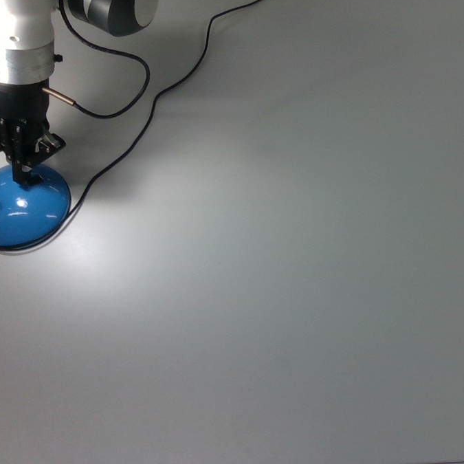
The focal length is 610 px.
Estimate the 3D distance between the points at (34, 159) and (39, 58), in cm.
15.6
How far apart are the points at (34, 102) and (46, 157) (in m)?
0.081
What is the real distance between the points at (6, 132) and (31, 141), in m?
0.034
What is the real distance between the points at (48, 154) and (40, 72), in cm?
11.7
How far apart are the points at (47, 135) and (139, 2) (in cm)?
21.7
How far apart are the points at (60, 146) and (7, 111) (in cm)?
8.1
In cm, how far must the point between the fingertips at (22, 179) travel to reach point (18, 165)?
3.7
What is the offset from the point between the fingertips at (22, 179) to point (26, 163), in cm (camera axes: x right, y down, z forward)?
2.2, -2.0, -3.4
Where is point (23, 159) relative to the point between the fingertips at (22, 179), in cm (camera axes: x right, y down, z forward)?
2.1, -2.3, -4.3
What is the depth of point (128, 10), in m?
0.723
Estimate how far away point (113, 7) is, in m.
0.714
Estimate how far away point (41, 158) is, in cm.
81.2
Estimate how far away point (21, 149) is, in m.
0.810
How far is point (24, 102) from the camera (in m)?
0.749
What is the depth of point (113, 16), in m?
0.722
